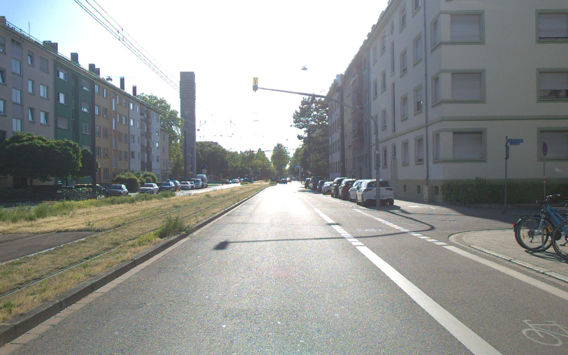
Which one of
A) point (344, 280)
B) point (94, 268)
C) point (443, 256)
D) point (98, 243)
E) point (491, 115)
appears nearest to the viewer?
point (344, 280)

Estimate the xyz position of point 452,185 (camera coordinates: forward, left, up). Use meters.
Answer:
(25.92, -8.75, -0.39)

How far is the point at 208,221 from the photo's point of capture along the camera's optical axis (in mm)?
17670

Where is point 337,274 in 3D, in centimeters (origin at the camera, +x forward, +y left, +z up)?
(813, -88, -150)

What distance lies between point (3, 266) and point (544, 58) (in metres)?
28.0

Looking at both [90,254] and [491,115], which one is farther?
[491,115]

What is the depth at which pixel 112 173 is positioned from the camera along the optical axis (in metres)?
77.1

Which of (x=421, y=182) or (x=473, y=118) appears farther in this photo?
(x=421, y=182)

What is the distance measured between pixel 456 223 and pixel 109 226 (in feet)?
37.4

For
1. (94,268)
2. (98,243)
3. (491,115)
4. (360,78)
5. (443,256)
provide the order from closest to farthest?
(94,268), (443,256), (98,243), (491,115), (360,78)

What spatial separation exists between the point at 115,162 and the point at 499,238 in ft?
242

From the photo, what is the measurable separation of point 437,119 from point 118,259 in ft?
75.0

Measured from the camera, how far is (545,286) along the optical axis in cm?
711

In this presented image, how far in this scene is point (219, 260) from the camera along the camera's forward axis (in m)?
9.59

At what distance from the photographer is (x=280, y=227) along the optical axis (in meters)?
15.8

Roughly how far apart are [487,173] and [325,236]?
1752cm

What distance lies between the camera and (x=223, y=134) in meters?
48.8

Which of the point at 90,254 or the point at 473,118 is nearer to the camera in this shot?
the point at 90,254

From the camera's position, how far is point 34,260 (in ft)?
31.9

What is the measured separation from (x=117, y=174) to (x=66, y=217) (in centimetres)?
5599

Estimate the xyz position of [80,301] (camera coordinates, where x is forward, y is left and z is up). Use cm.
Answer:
(625, 253, -147)

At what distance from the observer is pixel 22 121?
50844 millimetres

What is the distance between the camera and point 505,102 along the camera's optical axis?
90.3 ft
